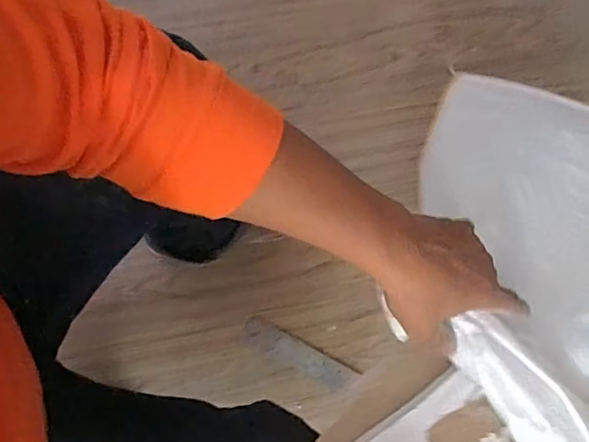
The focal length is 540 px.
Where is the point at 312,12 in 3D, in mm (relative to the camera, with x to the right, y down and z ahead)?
(32, -361, 933)

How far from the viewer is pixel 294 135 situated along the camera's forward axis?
0.364 m

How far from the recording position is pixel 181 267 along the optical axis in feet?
2.699

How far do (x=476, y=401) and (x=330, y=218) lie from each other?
24.6 cm

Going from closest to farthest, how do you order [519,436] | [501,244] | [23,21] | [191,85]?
1. [23,21]
2. [191,85]
3. [519,436]
4. [501,244]

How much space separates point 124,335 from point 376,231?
553 millimetres

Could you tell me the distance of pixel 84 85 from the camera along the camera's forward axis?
0.278 m

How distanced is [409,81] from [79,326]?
63.8 centimetres

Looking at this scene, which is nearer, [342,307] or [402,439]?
[402,439]

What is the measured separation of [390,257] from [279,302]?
1.522ft

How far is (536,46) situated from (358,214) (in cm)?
69.1

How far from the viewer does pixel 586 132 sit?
0.608 m

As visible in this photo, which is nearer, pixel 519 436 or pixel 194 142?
pixel 194 142

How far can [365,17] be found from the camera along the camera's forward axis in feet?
3.007

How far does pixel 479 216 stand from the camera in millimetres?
554

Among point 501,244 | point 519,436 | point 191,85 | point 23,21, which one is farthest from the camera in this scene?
point 501,244

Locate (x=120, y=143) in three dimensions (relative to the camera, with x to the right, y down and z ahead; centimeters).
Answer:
(-9.8, -4.4, 31.0)

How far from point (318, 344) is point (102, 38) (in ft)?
2.001

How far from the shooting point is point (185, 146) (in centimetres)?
31.0

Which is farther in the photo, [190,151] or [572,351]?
[572,351]

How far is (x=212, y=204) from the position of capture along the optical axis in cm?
34.5

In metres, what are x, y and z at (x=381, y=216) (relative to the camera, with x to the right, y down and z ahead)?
(0.062, -0.003, 0.382)

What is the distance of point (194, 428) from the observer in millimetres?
543
